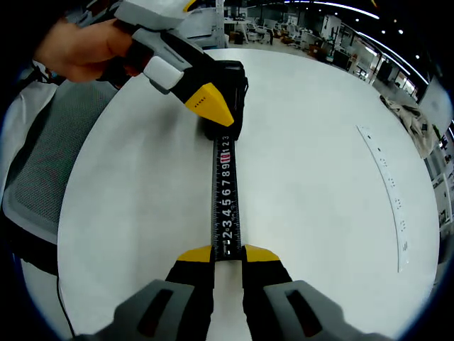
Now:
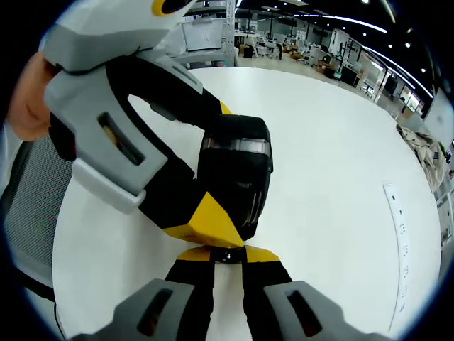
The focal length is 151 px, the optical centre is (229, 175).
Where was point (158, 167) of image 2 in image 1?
[189, 66]
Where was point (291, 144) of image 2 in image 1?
[269, 93]
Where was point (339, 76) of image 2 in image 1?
[331, 59]
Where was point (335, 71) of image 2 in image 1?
[327, 55]
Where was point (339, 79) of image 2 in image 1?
[331, 63]
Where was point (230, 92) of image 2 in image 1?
hidden
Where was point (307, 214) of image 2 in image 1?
[283, 129]
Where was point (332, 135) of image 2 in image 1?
[305, 90]
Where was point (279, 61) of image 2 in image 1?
[269, 46]
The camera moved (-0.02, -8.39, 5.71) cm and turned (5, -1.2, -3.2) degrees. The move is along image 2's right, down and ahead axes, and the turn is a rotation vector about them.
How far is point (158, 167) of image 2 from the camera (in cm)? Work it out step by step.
In image 1: (189, 66)
Lens distortion: too large to triangulate
Estimated depth ~ 5.5 cm
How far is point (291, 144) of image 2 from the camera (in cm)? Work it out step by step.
In image 1: (269, 93)
Lens distortion: too large to triangulate
Estimated depth ~ 19.7 cm
